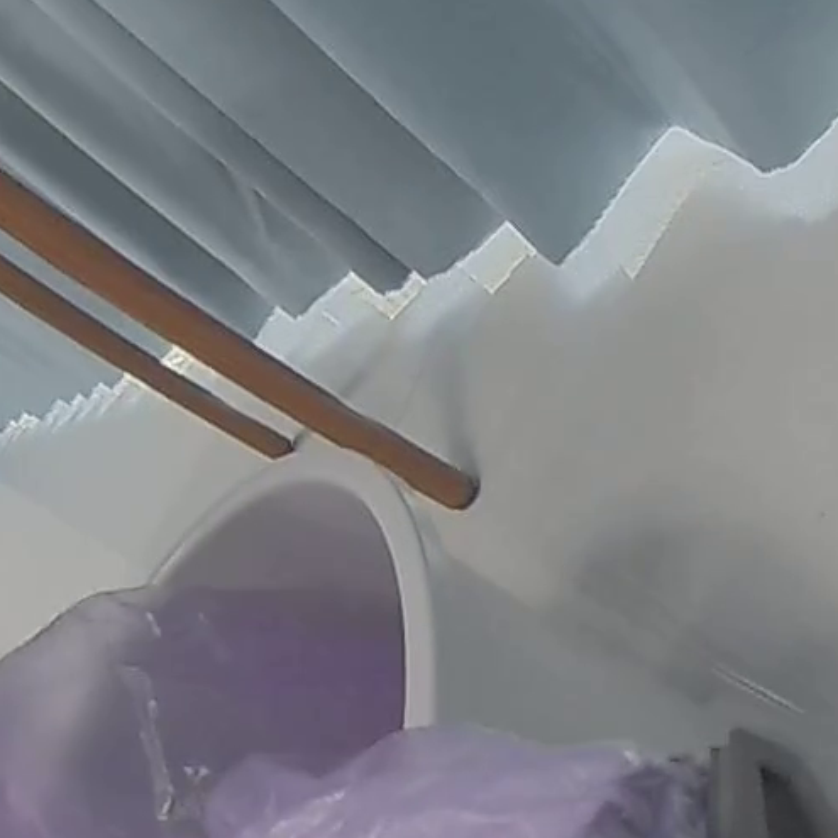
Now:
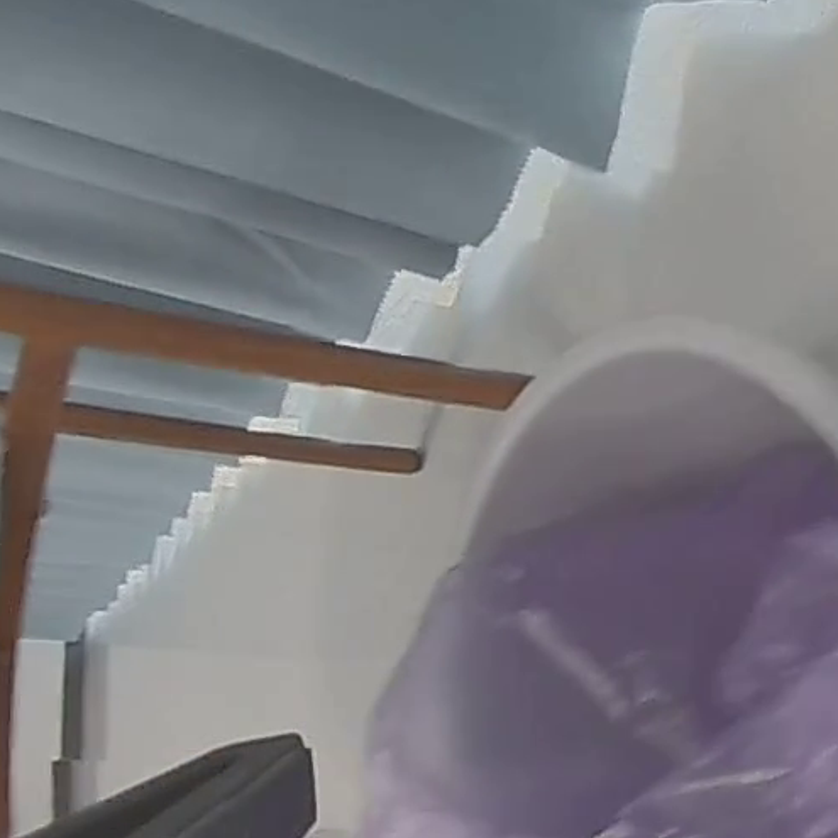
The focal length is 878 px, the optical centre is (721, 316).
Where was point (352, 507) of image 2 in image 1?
[214, 461]
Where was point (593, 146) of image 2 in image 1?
[557, 238]
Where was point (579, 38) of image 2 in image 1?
[590, 129]
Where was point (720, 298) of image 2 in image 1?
[600, 439]
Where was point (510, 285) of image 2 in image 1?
[443, 327]
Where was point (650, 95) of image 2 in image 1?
[636, 213]
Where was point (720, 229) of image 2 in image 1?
[632, 372]
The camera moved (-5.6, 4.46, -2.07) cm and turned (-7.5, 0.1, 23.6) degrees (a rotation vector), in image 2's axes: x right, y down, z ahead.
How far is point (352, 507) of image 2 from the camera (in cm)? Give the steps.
In image 1: (214, 461)
Lens distortion: too large to triangulate
Estimated depth ≈ 98.4 cm
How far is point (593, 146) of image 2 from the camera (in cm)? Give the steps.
In image 1: (557, 238)
Lens distortion: small
With the camera's turn undone = (557, 238) rotated by (7.5, -0.1, -23.6) degrees = (512, 198)
Disparity in x = 512 − 593 = -81 px
Pixels from centre = 512 − 721 = -209 px
Depth = (focal length × move right − pixels from centre × move ahead) / disparity = (878 × (-5.6) − (-209) × (-2.07)) / (-81) = (-4916.8 − 432.63) / (-81) = -5349.43 / (-81) = 66.0 cm
